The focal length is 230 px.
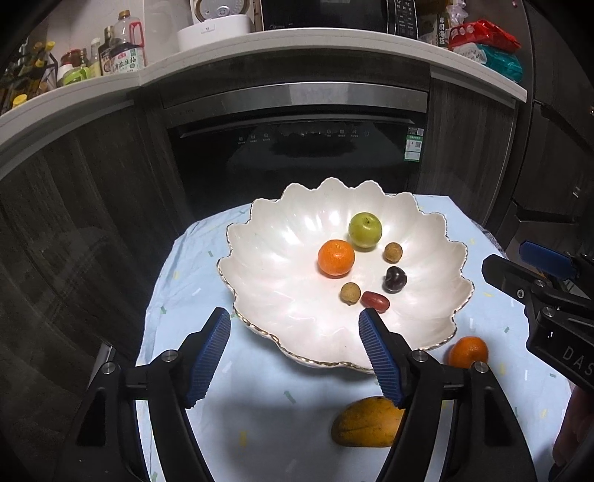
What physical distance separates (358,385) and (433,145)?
527 mm

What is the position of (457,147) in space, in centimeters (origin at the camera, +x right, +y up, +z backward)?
(40.8, 26.3, -42.0)

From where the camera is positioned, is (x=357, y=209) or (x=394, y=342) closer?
(x=394, y=342)

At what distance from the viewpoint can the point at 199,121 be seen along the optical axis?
1.317ft

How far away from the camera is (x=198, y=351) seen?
78 millimetres

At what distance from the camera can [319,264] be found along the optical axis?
0.278 m

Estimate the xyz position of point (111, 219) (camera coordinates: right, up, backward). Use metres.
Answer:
(-0.330, 0.059, -0.311)

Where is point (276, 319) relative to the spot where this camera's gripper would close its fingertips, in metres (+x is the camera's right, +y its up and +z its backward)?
(-0.018, -0.034, -0.095)

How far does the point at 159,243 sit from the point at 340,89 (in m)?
0.520

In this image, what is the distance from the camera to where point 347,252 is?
26.6 centimetres

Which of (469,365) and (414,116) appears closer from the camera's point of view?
(469,365)

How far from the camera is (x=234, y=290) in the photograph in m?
0.209

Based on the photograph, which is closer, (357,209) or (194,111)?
(357,209)

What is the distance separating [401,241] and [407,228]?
0.87 inches

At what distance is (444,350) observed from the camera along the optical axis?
0.196m

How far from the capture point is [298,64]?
32.6 centimetres

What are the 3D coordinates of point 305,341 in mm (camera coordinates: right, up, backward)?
(11, -85, -207)

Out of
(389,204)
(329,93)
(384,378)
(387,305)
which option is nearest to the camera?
(384,378)

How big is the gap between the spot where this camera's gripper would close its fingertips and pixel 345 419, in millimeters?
110

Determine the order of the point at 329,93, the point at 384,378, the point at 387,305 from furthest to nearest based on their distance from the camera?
the point at 329,93
the point at 387,305
the point at 384,378

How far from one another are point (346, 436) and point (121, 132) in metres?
0.565

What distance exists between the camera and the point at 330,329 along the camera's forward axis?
22.7 centimetres

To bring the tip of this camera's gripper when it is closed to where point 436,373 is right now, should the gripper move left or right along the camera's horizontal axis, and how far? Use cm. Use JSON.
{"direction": "right", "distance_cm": 5.1}

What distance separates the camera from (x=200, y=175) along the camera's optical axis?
495mm

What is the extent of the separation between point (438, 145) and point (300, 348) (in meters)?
0.537

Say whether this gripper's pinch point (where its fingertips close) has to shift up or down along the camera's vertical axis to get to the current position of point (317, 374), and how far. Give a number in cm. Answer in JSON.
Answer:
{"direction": "down", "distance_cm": 8.4}

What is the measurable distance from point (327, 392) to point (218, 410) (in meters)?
0.106
